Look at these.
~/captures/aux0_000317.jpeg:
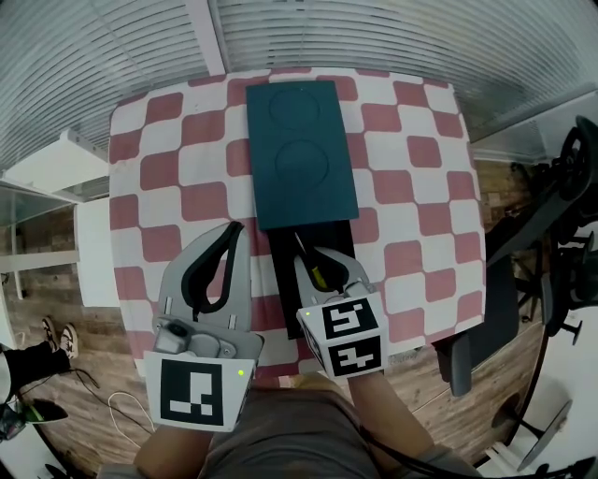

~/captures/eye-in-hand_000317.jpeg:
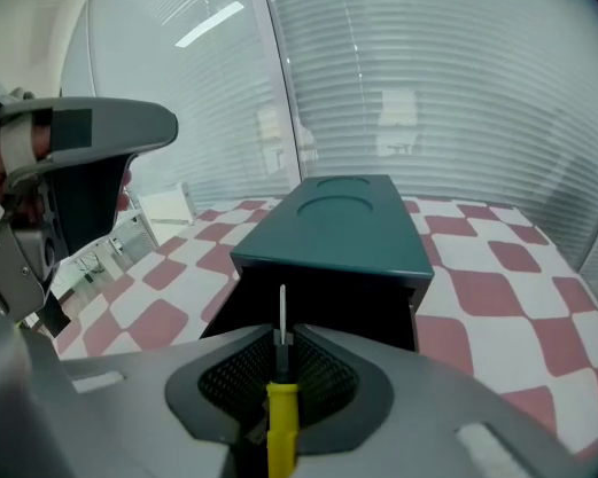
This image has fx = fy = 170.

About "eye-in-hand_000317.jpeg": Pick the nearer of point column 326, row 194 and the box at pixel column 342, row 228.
The box at pixel column 342, row 228 is nearer.

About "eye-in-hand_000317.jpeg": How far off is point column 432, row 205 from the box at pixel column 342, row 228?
About 27.9 cm, straight-line.

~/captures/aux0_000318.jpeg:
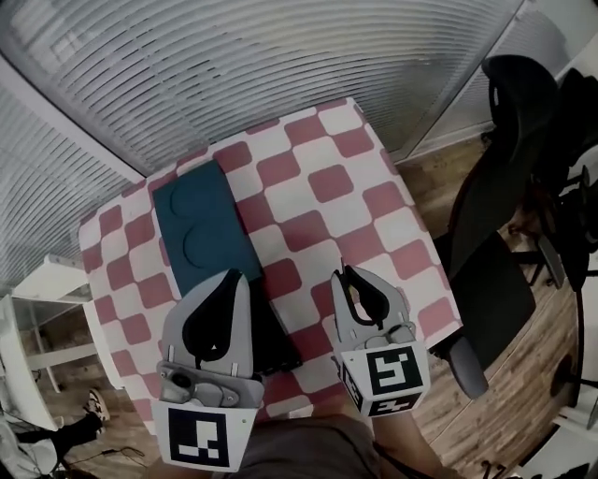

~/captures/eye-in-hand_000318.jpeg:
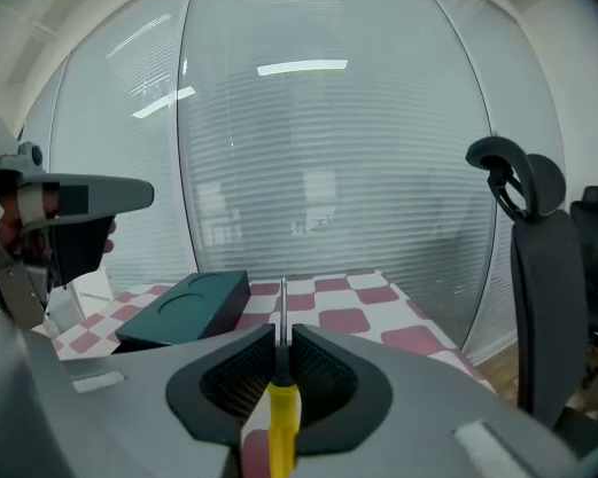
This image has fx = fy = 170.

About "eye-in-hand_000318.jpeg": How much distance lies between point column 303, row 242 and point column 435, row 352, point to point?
About 37.3 cm apart.

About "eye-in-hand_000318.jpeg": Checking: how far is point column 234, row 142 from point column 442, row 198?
Looks like 62.7 cm.

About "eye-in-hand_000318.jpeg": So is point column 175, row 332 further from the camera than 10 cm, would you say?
Yep.

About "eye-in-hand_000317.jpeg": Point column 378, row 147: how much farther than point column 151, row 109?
The gap is 26.5 cm.

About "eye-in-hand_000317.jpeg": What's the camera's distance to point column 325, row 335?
I'd say 8.3 cm.

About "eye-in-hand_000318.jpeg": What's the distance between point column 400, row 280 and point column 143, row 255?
Roughly 86.1 cm in a straight line.

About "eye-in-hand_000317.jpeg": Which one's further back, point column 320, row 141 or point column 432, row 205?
That's point column 320, row 141.

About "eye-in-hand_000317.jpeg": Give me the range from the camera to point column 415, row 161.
31.8 cm or so.

